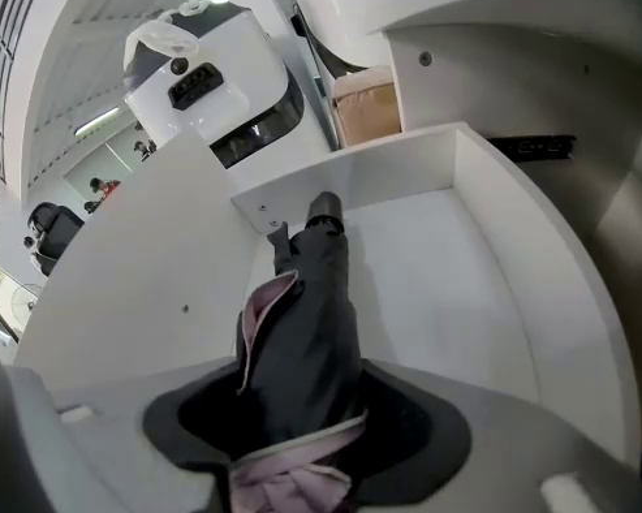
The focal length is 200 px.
How do point (250, 257) and point (352, 267) compare, which is closer to the camera?

point (352, 267)

I'm checking: point (419, 163) further than 100 millimeters from the camera? Reply YES or NO.

YES

Which is the more faraway one, point (478, 261) or point (344, 124)?

point (344, 124)

